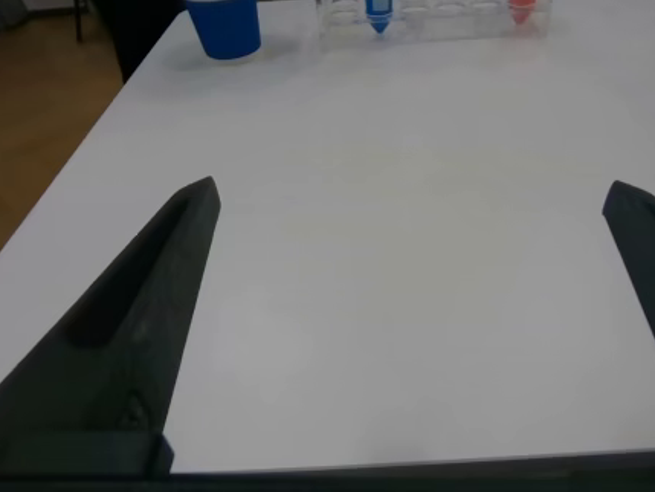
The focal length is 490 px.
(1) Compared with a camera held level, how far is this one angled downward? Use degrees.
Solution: 45
